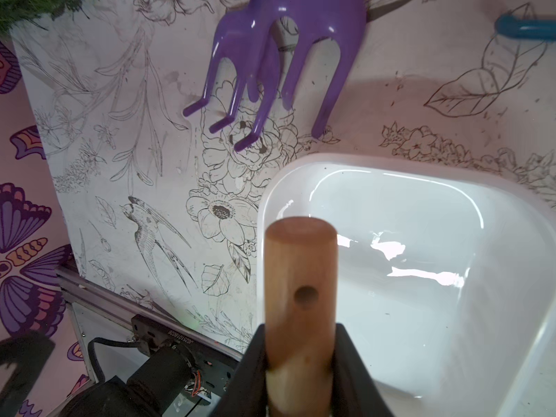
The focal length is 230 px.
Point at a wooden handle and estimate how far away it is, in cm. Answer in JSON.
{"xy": [295, 287], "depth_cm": 6.3}
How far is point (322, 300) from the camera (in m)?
0.065
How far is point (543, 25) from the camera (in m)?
0.129
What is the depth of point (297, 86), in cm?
19.2
